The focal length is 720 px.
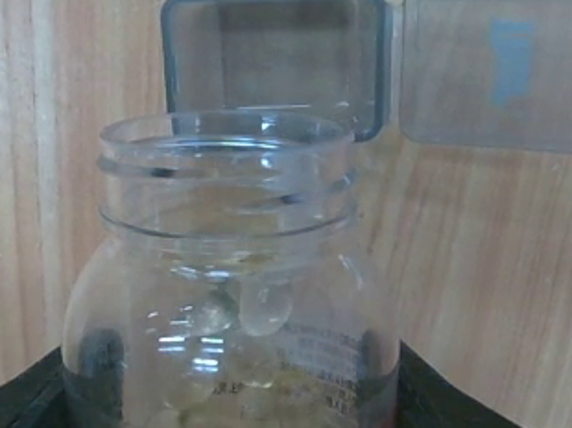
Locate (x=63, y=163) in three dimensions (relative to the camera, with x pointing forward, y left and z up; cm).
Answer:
(15.0, 4.7, 1.1)

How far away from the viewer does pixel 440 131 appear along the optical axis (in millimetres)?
129

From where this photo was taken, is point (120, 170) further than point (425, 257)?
No

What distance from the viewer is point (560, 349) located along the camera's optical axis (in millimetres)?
175

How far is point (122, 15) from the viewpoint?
142mm

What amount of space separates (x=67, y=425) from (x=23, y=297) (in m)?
0.061

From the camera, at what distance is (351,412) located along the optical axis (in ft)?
0.313

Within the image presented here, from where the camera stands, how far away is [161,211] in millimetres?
94

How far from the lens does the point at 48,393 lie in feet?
0.337

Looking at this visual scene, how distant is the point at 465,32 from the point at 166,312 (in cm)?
7.0

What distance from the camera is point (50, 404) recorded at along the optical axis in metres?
0.100

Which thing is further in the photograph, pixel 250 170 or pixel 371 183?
pixel 371 183

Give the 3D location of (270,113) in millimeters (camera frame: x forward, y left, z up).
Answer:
(147, 3, 20)

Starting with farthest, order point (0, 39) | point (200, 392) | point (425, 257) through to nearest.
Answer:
point (425, 257) → point (0, 39) → point (200, 392)

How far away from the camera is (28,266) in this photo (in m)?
0.157

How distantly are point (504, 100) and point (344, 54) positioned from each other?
3.7 centimetres
